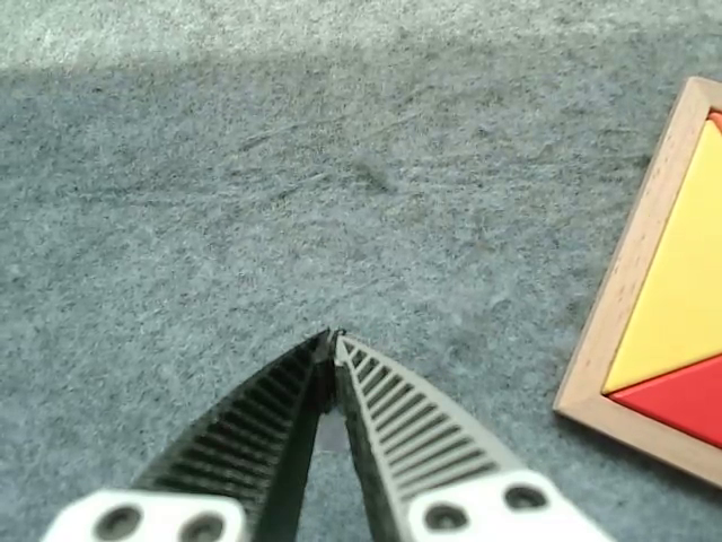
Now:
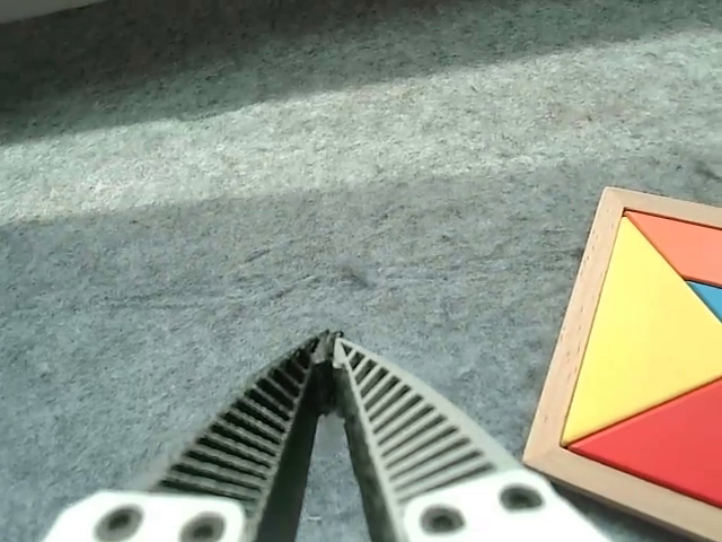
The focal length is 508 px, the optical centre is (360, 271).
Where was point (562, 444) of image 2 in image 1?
[603, 392]
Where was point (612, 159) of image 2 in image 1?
[699, 35]
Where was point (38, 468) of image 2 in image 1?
[26, 385]
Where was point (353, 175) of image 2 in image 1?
[370, 39]
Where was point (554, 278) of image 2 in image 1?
[610, 192]
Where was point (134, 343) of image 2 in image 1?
[115, 247]
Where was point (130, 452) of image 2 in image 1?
[124, 373]
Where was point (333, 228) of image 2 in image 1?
[345, 112]
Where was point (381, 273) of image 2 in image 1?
[404, 175]
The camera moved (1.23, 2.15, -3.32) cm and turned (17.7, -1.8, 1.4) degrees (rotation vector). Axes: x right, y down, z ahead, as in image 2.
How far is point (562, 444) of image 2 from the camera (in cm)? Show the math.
Same point in image 1: (603, 392)
Lens distortion: small
Without the rotation = (603, 392) rotated by (-17.7, 1.8, -1.4) degrees = (663, 574)
Disparity in y = 574 − 444 = 130 px
Pixels from centre = 574 − 271 = 303 px
Depth = (focal length × move down − pixels from centre × move ahead) / disparity = (508 × 2.15 − 303 × (-3.32)) / 130 = (1092.2 − (-1005.96)) / 130 = 2098.16 / 130 = 16.1 cm
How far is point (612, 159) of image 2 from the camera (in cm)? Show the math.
Same point in image 1: (699, 35)
Lens distortion: small
Without the rotation = (699, 35) rotated by (-17.7, 1.8, -1.4) degrees = (687, 196)
Disparity in x = 687 − 612 = 75 px
Pixels from centre = 687 − 360 = 327 px
Depth = (focal length × move right − pixels from centre × move ahead) / disparity = (508 × 1.23 − 327 × (-3.32)) / 75 = (624.84 − (-1085.64)) / 75 = 1710.48 / 75 = 22.8 cm
